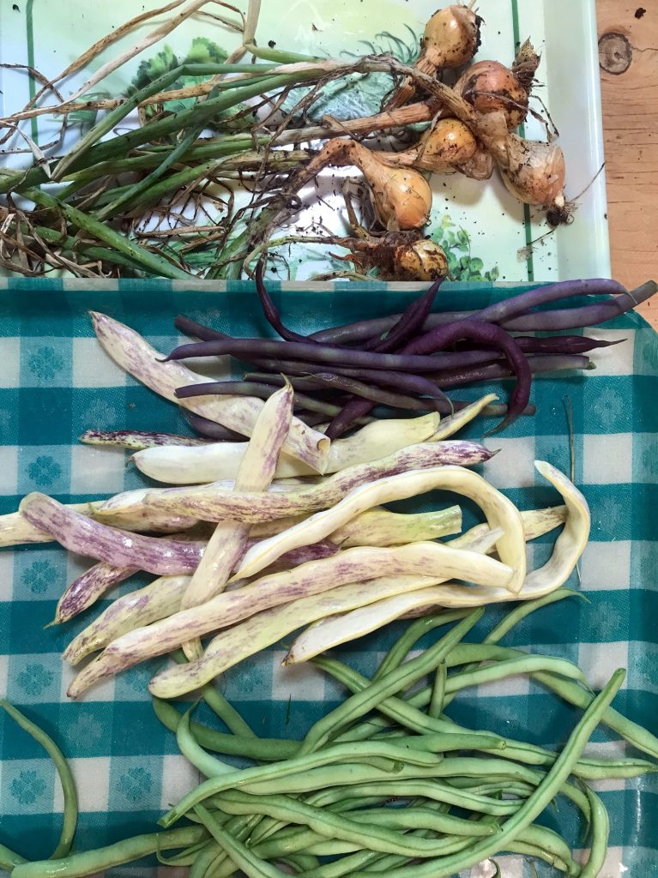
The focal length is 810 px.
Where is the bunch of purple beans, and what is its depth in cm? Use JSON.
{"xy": [410, 354], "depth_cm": 34.4}
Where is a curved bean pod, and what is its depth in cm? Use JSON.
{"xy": [401, 490], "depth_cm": 33.6}
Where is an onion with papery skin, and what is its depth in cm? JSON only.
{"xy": [383, 183], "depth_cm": 37.7}
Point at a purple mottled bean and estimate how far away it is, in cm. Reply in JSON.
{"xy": [321, 492], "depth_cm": 33.6}
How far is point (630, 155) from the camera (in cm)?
41.6
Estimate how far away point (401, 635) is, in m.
0.37
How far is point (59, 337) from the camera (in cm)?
35.9
